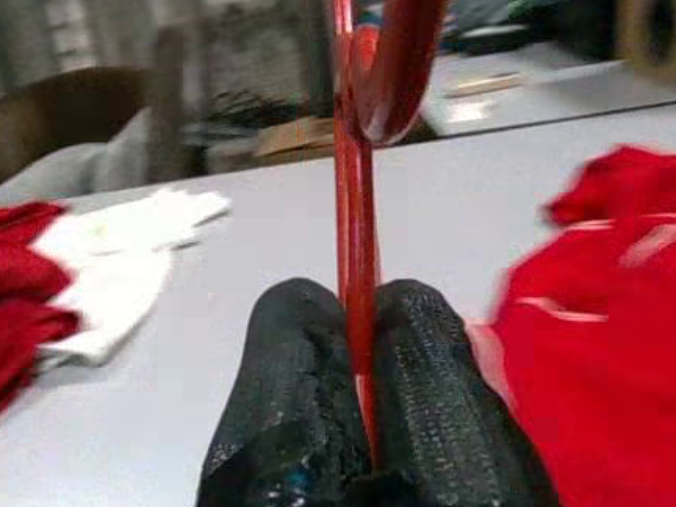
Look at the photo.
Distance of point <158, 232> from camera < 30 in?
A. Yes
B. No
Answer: A. Yes
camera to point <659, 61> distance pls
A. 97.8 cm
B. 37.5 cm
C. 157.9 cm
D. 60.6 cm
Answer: A. 97.8 cm
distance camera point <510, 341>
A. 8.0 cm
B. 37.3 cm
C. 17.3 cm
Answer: B. 37.3 cm
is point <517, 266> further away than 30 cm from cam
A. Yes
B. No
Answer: A. Yes
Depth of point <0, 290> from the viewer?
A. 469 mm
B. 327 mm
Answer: A. 469 mm
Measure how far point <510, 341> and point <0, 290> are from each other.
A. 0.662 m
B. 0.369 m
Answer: B. 0.369 m
